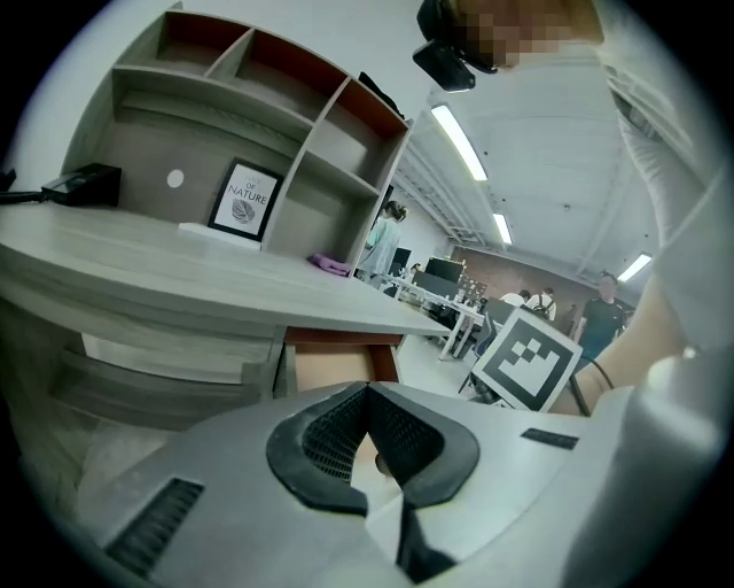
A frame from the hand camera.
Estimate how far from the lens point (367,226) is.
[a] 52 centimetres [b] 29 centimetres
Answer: [a]
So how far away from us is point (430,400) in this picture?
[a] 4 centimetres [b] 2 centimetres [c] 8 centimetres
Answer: [c]
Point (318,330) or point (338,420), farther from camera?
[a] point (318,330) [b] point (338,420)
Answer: [a]
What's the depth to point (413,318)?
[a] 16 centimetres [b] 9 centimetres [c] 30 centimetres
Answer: [c]
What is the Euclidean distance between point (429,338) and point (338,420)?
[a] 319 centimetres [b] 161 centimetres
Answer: [a]
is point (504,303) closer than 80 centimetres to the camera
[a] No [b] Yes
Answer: [a]
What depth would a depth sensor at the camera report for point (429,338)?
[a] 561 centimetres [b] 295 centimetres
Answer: [b]
